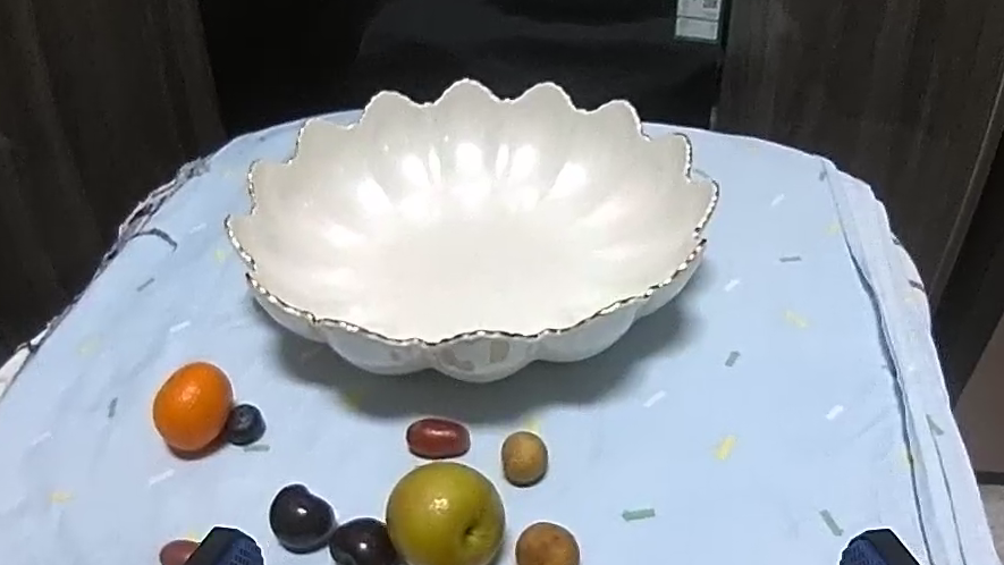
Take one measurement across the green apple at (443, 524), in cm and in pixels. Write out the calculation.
True span ≈ 4.7 cm
Opposite edges: (386, 524), (505, 524)
Span in the image = 505 - 386 = 119 px
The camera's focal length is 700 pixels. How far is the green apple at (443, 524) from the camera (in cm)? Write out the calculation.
Distance = focal length · true span / span in the image = 700 · 4.7 / 119 = 27.6 cm
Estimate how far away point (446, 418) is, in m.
0.346
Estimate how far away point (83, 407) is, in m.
0.339
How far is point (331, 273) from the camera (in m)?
0.418
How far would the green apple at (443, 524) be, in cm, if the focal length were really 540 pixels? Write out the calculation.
Distance = focal length · true span / span in the image = 540 · 4.7 / 119 = 21.3 cm
